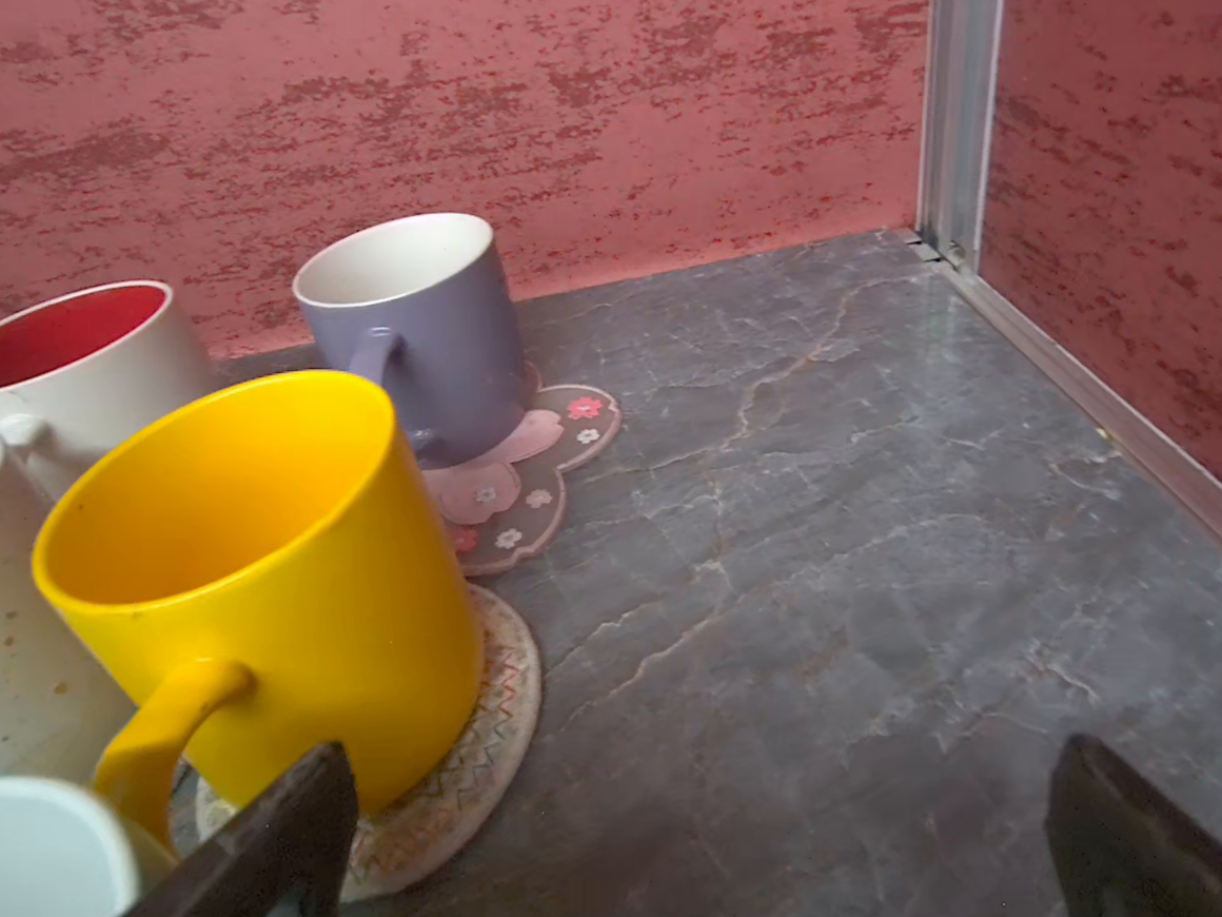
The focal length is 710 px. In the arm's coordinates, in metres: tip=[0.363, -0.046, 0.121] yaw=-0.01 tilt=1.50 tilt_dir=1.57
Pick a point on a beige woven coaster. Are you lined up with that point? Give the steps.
Beige woven coaster: at (478, 727)
Where the gripper would land if lowered straight down: below the picture
Error right in the picture ≈ -0.079 m
Error up in the picture ≈ 0.084 m
Picture right, in the arm's axes = (cos(yaw), sin(yaw)) = (cos(-0.01), sin(-0.01)) = (1.000, -0.010)
Picture up, in the arm's axes = (-sin(yaw), cos(yaw)) = (0.010, 1.000)
Move = error right · picture right + error up · picture up = -0.079 · (1.000, -0.010) + 0.084 · (0.010, 1.000) = (-0.078, 0.085) m
Goal = tip + move = (0.363, -0.046) + (-0.078, 0.085) = (0.285, 0.039) m
Distance to move = √((-0.078)² + 0.085²) = 0.115 m
Lined up (within 0.02 m)? 0.115 ≥ 0.02, so no
